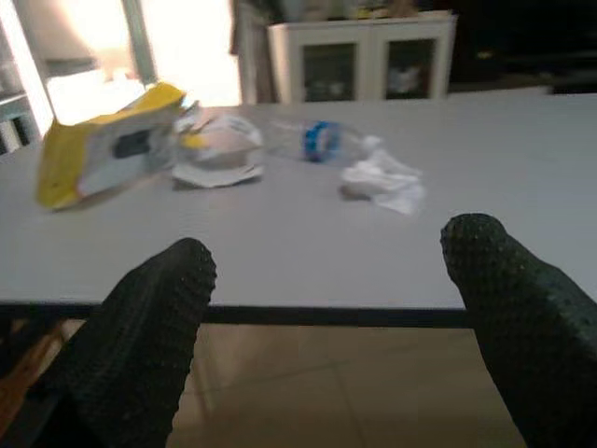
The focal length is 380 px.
### Locate a tissue with one point. Not visible? Then just say "N/A".
column 384, row 182

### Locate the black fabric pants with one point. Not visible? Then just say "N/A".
N/A

### At which pixel can you see a yellow packet, and how far away, in m? Not visible? Then just say "N/A".
column 107, row 146, 0.387 m

### 0.1 m: is the surface at column 343, row 292 farther than that from the camera?
yes

